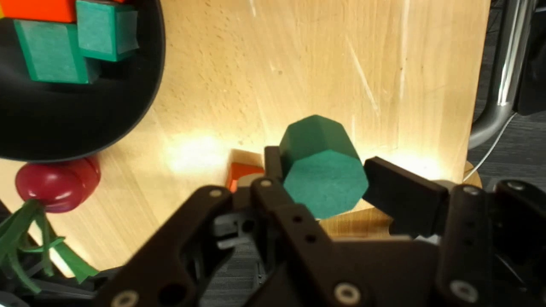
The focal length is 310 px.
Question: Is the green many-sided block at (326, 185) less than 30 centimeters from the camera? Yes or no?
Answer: Yes

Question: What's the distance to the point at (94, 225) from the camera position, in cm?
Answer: 32.2 centimeters

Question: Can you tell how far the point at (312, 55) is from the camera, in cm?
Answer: 26.7 centimeters

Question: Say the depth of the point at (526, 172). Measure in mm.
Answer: 1385 millimeters

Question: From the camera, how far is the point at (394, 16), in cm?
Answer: 26.2 centimeters

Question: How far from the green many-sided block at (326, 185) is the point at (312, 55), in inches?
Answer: 6.2 inches

